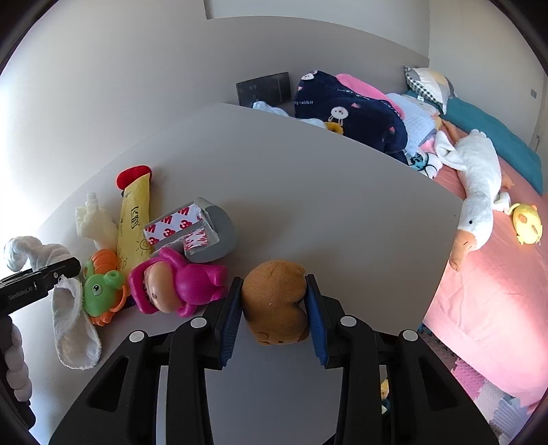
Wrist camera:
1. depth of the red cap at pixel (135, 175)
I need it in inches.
8.0
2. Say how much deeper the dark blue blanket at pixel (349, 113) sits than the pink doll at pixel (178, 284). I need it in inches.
10.6
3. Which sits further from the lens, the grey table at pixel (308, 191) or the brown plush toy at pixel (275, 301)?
grey table
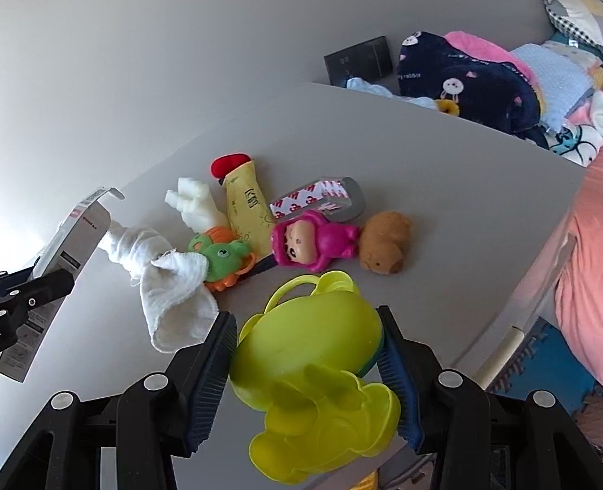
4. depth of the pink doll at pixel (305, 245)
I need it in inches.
9.0
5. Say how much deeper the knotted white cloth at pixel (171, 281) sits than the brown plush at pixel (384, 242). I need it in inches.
1.4
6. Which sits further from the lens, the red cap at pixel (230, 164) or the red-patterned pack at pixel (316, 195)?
red cap
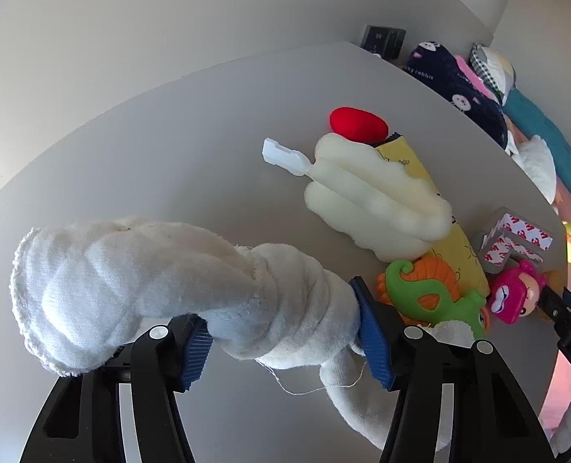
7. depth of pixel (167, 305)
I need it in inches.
2.1
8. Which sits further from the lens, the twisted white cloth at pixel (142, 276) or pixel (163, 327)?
pixel (163, 327)
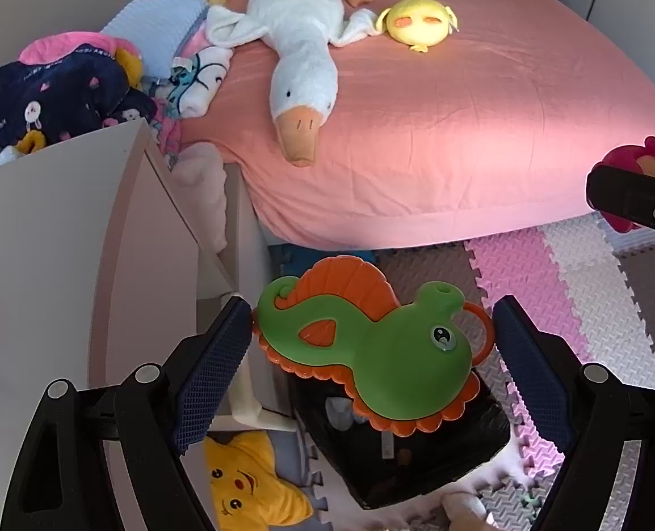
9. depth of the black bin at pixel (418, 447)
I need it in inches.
28.2
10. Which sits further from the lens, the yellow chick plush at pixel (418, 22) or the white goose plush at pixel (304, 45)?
yellow chick plush
